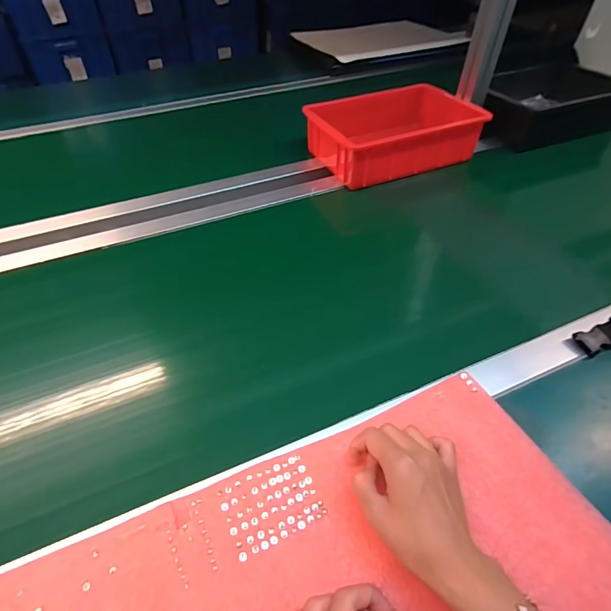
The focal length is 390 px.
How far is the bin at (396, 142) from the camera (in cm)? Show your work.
Edges: (308, 150), (492, 116)
Physical size ~ 37.0 cm
Size in pixels = sqrt((492 - 308)**2 + (150 - 116)**2) = 187 px
Distance from the camera = focal length * physical size / size in pixels = 390 * 37.0 / 187 = 77.2 cm
